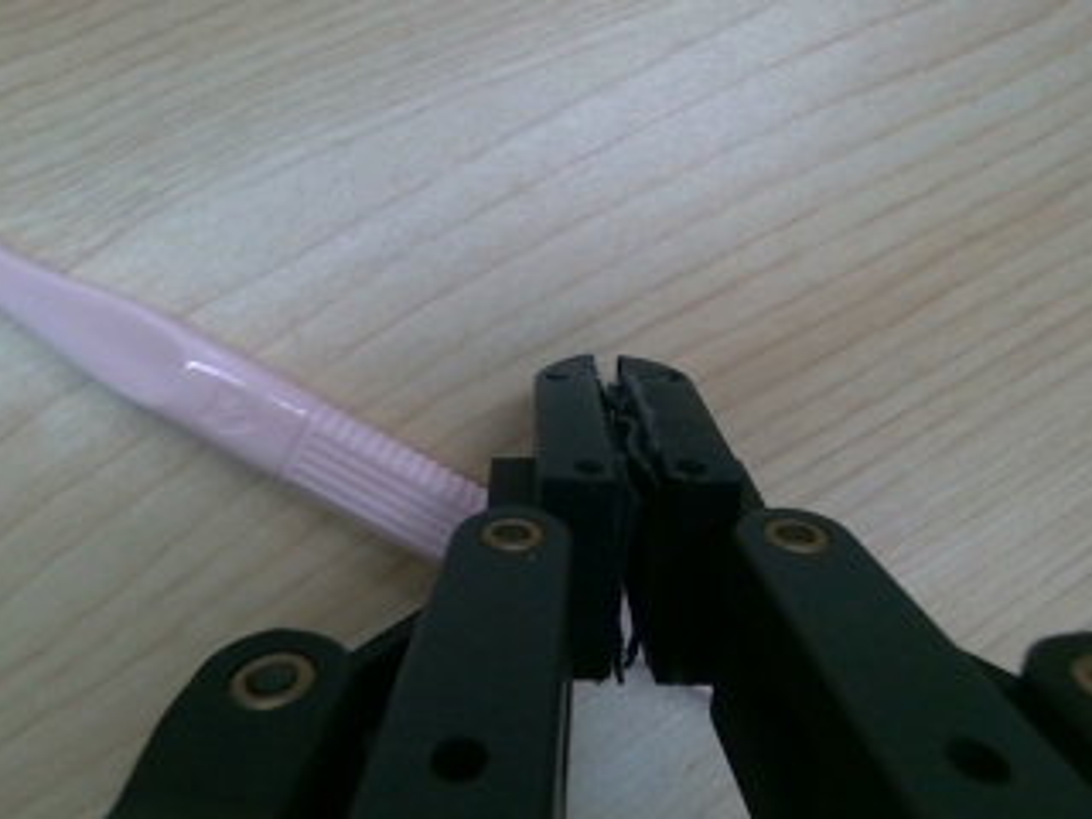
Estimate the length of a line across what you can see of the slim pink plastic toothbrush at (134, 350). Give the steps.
Actual size ≈ 1.1 cm
Opposite edges: (115, 388), (155, 313)
Size in the image = √((155 - 115)² + (388 - 313)²) = 85 px
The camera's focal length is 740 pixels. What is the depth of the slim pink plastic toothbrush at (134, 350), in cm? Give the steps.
Distance = focal length × actual size / size in the image = 740 × 1.1 / 85 = 9.6 cm
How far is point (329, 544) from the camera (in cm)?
10.5
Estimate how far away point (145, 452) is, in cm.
10.0
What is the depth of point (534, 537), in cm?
7.2
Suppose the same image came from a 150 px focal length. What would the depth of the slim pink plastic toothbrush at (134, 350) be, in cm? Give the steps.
Distance = focal length × actual size / size in the image = 150 × 1.1 / 85 = 1.9 cm
